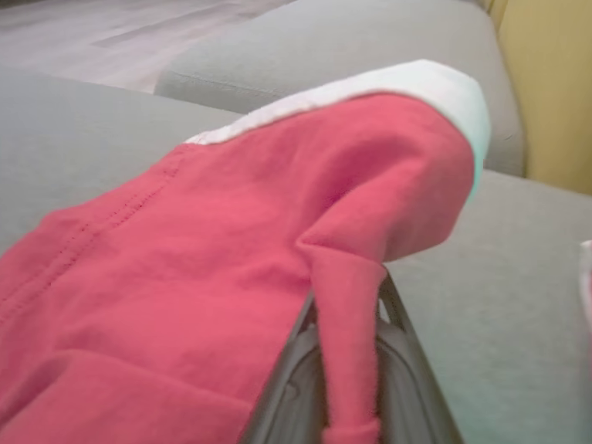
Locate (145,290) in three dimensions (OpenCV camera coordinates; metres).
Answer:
(-0.046, 0.022, 0.124)

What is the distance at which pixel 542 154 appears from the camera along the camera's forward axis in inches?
18.76

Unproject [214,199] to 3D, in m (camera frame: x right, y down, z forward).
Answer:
(-0.030, -0.008, 0.148)

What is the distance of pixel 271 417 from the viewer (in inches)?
2.42

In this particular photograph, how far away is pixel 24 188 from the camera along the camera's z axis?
25.1 cm

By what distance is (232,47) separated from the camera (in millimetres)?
611

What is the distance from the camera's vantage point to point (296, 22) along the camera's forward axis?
0.740 m

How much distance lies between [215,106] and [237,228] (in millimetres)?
465

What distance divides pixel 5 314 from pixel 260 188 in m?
0.091

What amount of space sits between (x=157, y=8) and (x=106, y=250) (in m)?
2.642

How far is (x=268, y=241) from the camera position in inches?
4.92

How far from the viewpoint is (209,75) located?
1.859 ft

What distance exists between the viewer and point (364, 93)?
0.349 feet

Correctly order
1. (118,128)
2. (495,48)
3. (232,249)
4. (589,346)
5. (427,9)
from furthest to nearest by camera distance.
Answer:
(427,9), (495,48), (118,128), (589,346), (232,249)

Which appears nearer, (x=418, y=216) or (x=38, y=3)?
(x=418, y=216)

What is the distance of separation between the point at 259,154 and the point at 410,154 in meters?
0.069

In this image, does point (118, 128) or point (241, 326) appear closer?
point (241, 326)

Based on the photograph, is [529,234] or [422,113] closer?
[422,113]

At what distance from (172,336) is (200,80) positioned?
20.56 inches

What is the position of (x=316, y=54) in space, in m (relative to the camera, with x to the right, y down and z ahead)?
(0.033, -0.252, 0.590)

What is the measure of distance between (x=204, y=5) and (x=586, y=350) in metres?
2.838

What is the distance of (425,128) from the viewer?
0.294 ft

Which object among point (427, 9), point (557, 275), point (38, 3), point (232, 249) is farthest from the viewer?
point (38, 3)
